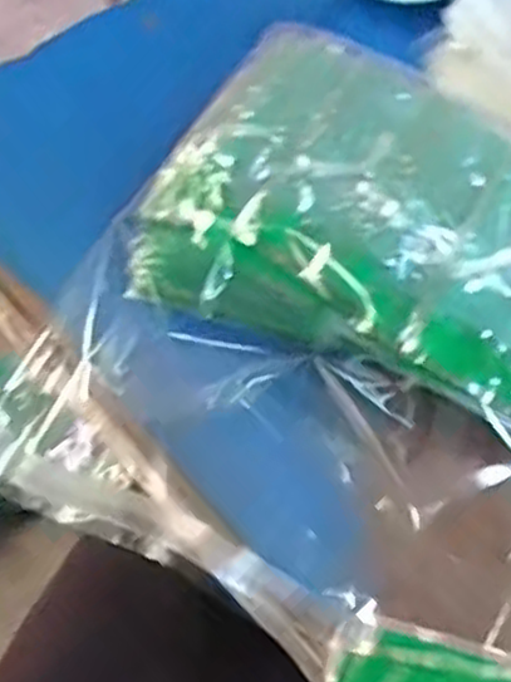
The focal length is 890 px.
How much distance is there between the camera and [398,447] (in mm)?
413

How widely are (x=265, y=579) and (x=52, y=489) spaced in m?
0.116

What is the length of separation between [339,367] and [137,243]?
0.430 feet

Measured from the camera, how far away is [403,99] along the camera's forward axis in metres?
0.481

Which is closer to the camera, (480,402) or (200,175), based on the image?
(480,402)

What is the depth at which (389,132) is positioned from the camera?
475 mm

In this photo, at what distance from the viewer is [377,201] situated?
458 millimetres

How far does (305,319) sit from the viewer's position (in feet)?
1.426

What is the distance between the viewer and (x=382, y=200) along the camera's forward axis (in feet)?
1.503

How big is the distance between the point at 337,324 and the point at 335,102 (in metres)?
0.132

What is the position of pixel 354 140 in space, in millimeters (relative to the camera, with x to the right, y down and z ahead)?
(51, -101, 474)

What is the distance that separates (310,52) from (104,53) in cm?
15.3

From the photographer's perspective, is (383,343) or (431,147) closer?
(383,343)

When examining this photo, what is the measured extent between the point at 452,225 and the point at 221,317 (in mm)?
122

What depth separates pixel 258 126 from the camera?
48.3 cm

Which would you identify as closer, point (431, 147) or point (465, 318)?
point (465, 318)

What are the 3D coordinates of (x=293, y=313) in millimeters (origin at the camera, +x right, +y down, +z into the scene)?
(19, -12, 437)

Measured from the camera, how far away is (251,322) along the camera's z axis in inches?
17.45

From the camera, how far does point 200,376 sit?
1.449ft

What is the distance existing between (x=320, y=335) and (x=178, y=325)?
0.071 m

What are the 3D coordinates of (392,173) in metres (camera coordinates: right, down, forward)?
(0.069, -0.082, 0.464)
